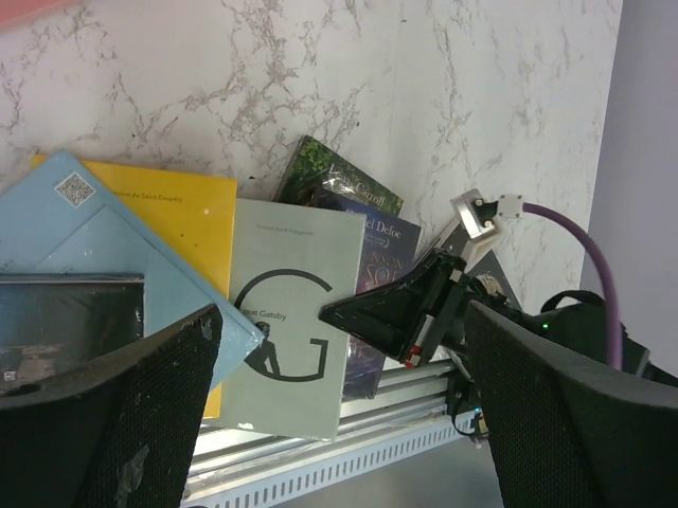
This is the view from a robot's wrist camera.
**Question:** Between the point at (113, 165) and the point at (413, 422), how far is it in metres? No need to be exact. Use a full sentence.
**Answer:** Taking depth into account, the point at (413, 422) and the point at (113, 165) are 0.50 meters apart.

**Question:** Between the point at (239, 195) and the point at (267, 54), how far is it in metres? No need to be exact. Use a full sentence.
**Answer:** Taking depth into account, the point at (267, 54) and the point at (239, 195) are 0.14 meters apart.

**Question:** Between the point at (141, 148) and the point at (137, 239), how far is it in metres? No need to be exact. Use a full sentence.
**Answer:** Taking depth into account, the point at (137, 239) and the point at (141, 148) are 0.08 meters apart.

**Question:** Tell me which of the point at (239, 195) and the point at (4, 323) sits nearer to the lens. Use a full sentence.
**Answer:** Depth-wise, of the point at (239, 195) and the point at (4, 323), the nearer is the point at (4, 323).

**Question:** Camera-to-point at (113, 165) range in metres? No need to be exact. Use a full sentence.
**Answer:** Relative to the camera, the point at (113, 165) sits at a depth of 0.33 meters.

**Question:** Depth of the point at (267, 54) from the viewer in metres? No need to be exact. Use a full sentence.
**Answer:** Seen from the camera, the point at (267, 54) lies at a depth of 0.40 meters.

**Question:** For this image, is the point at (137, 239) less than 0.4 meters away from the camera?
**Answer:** yes

